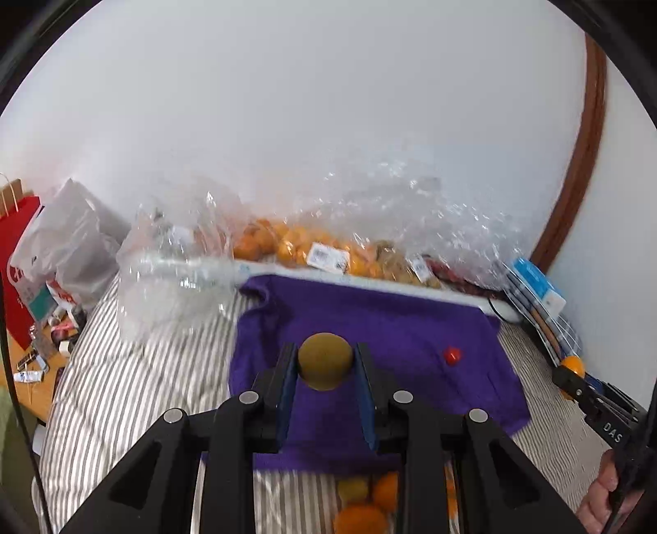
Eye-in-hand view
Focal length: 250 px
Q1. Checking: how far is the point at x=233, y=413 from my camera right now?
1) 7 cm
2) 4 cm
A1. 1) 7 cm

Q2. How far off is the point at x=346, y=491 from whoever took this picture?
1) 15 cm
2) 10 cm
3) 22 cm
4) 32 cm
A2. 1) 15 cm

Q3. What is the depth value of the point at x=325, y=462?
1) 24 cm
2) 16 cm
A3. 2) 16 cm

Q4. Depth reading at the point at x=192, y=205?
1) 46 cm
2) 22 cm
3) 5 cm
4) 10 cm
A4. 2) 22 cm

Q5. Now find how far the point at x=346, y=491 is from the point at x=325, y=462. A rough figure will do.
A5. 4 cm

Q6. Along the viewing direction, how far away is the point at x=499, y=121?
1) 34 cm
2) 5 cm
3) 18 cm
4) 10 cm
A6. 1) 34 cm

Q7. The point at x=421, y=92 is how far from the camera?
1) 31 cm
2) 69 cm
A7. 1) 31 cm

